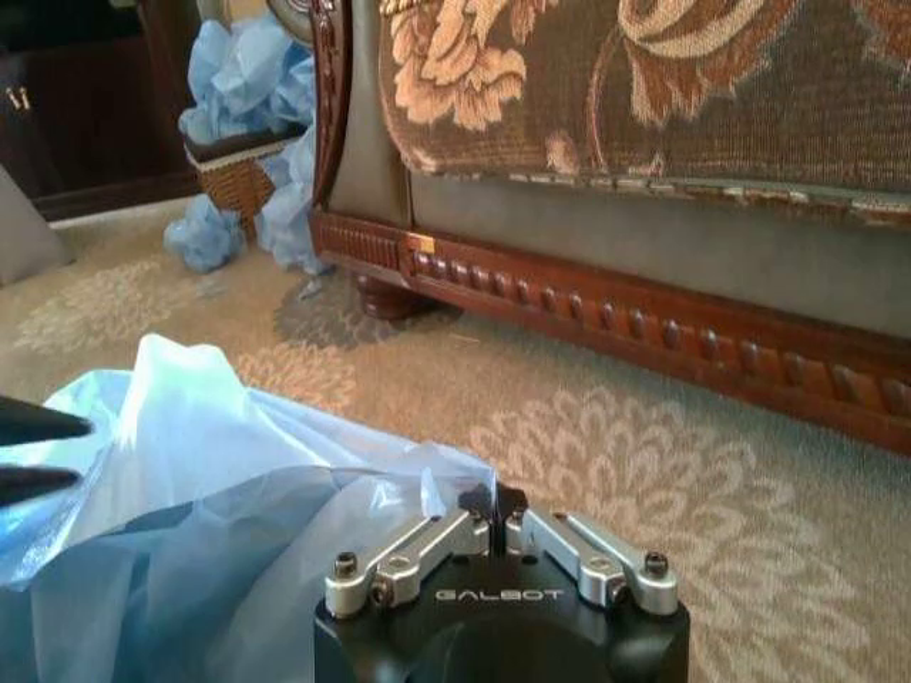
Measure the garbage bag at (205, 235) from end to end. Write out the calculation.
Real size: about 15.8 cm
Edges: (184, 259), (229, 211)
Size in pixels = sqrt((229 - 184)^2 + (259 - 211)^2) = 66 px
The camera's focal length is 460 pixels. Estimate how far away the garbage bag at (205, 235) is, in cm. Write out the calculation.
Depth = focal length * real size / size in pixels = 460 * 15.8 / 66 = 110.1 cm
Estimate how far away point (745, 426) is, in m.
0.597
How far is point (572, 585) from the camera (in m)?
0.128
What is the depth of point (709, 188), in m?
0.393
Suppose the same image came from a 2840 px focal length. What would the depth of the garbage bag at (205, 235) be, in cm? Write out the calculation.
Depth = focal length * real size / size in pixels = 2840 * 15.8 / 66 = 679.9 cm
